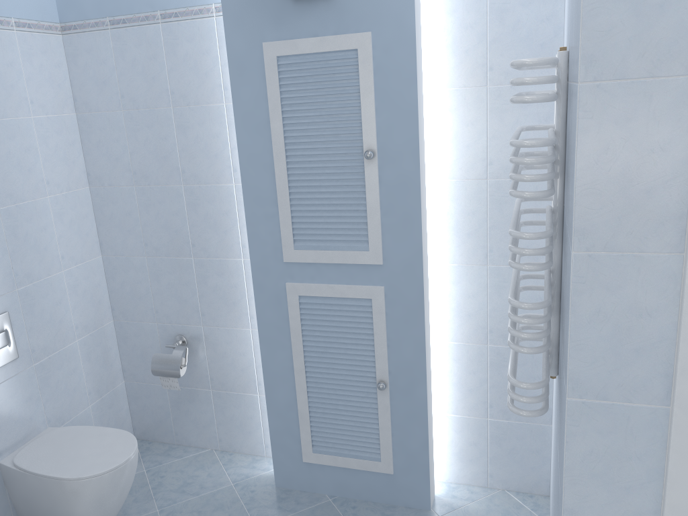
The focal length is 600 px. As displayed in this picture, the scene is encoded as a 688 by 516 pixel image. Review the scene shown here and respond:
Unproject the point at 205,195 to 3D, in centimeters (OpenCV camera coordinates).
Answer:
(-61, -27, 260)

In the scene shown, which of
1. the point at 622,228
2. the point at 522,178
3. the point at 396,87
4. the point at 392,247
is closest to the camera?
the point at 622,228

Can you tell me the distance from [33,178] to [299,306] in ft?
4.05

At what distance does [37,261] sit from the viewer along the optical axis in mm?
2499

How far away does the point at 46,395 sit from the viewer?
2560 mm

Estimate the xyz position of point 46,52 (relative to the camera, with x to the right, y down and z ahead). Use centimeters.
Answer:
(-126, -87, 252)

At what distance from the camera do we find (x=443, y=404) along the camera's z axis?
8.27 feet

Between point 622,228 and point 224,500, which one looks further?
point 224,500

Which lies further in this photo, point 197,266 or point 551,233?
point 197,266

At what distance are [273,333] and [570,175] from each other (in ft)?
4.74

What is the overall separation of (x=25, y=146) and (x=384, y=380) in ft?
5.69

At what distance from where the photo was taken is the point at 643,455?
1.29m

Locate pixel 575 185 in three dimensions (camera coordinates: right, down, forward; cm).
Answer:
(46, -14, 118)

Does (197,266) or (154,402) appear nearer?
(197,266)

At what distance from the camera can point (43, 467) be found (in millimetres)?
2266

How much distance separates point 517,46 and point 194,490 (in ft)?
7.46

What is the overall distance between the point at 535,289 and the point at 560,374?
0.36m

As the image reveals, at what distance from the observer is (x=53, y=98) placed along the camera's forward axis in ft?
8.41

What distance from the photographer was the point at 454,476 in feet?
8.54

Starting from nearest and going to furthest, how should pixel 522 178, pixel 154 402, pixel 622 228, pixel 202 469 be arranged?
pixel 622 228
pixel 522 178
pixel 202 469
pixel 154 402

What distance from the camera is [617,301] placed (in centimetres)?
122

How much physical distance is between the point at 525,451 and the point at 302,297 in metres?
1.12

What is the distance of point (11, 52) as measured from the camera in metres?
2.36
